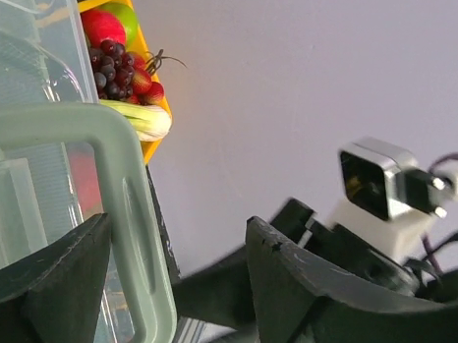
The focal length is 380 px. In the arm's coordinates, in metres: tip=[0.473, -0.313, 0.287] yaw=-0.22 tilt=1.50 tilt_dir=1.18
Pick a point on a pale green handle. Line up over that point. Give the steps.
Pale green handle: at (132, 219)
Where the gripper would land: (143, 228)
Offset right in the picture ≈ -0.004 m
Offset up in the picture ≈ 0.002 m
Picture right, in the arm's axes = (cos(yaw), sin(yaw)) = (cos(-0.22), sin(-0.22)) = (0.976, -0.218)
Picture up, in the arm's axes = (-sin(yaw), cos(yaw)) = (0.218, 0.976)
Move = offset right · picture right + offset up · picture up = -0.004 · (0.976, -0.218) + 0.002 · (0.218, 0.976) = (-0.003, 0.003) m
Goal = tip + move = (0.473, -0.313) + (-0.003, 0.003) = (0.470, -0.310) m
Length of the move = √((-0.003)² + 0.003²) = 0.004 m
Lined up before the move (within 0.02 m)? 0.004 < 0.02, so yes
